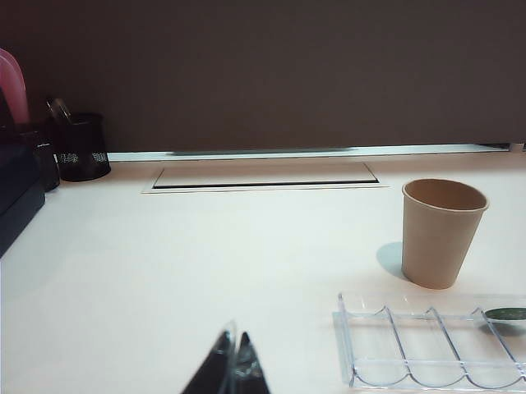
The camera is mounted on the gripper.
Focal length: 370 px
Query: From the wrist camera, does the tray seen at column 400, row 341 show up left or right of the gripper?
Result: Going by the photo, right.
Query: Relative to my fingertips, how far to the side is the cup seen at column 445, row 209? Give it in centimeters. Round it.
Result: 16 cm to the right or so.
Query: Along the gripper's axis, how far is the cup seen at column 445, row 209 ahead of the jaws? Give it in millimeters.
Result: Roughly 221 mm ahead of the tips.
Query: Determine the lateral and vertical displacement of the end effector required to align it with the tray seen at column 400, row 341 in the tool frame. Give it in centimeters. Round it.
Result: The gripper should go 12 cm to the right and 18 cm down.
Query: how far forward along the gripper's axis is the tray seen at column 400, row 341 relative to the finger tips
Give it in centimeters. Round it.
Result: About 15 cm, forward only.
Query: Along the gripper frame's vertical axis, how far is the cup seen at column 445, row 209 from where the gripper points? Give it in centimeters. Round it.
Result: In the gripper's frame, the vertical correction needed to align with the cup seen at column 445, row 209 is 9 cm down.
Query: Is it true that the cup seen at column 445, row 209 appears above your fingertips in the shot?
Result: Yes.
